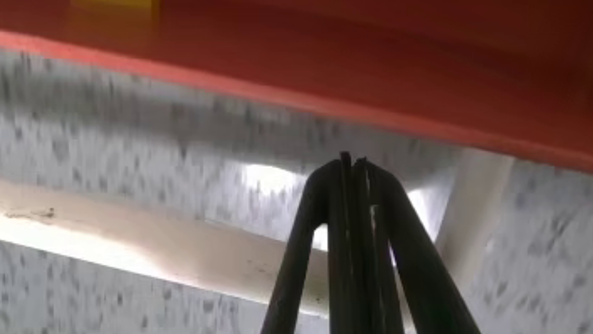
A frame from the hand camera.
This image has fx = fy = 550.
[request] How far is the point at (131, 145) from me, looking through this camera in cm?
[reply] Depth: 15.5 centimeters.
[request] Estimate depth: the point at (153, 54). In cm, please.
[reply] Depth: 8.9 centimeters.
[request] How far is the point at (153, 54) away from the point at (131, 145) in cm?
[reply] About 7.1 centimeters apart.
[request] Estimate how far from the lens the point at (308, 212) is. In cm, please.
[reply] Approximately 11.1 centimeters.
